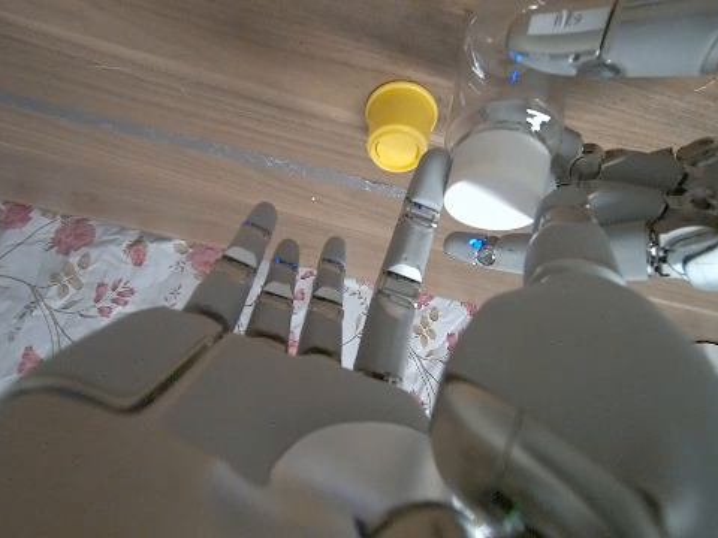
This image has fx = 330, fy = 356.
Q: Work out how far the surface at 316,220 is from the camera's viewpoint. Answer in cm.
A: 42.0 cm
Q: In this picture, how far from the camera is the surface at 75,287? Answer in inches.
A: 19.6 in
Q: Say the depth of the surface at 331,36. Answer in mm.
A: 215 mm
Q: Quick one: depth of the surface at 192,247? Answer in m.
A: 0.552 m
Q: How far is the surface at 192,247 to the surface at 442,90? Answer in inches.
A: 18.5 in
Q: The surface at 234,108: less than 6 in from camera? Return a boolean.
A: false
